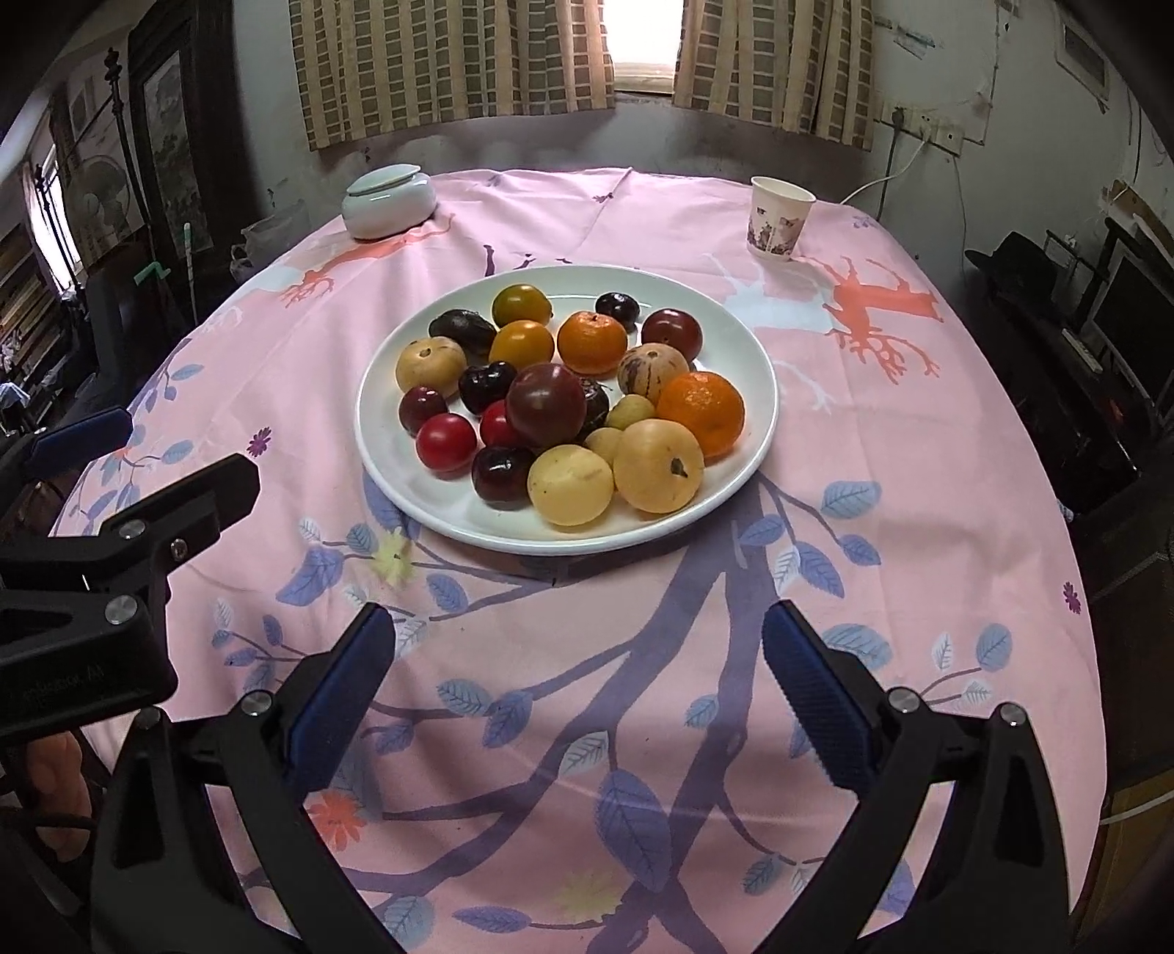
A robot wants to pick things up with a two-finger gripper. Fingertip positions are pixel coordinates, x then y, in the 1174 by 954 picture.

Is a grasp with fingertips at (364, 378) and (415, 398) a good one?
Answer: No

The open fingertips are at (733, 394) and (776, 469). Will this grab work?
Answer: No

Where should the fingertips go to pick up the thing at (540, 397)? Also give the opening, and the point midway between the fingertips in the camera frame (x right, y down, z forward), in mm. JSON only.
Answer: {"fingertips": [[353, 392], [425, 382]], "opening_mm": 56, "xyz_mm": [-134, -64, 289]}

